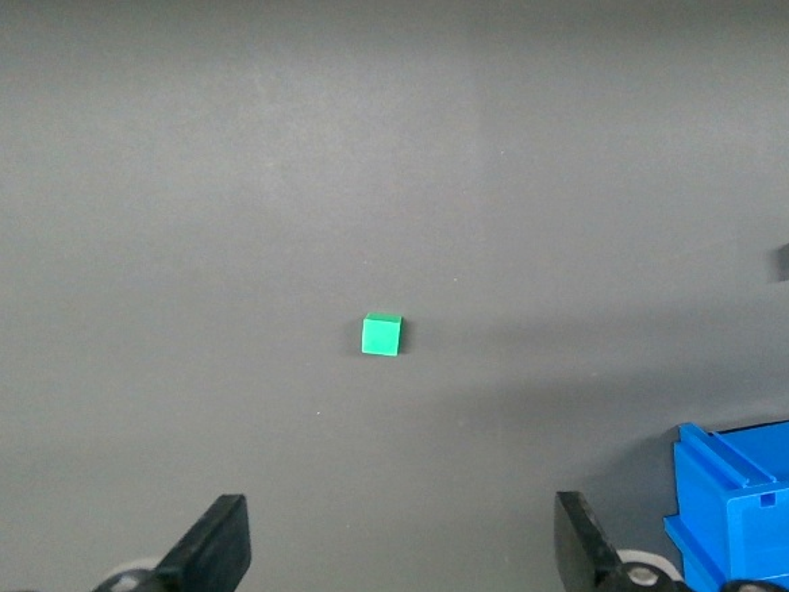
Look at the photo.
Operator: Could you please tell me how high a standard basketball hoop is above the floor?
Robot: 10 feet, about 3.05 metres
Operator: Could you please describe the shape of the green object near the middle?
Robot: It is shaped like a cube.
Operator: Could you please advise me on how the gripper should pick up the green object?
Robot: Centre the gripper over it and close the fingers gently on two opposite sides.
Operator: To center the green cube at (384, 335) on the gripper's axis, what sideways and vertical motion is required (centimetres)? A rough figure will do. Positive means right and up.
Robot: [-4, 2]
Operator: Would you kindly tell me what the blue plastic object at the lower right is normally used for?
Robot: Holding or storing small items
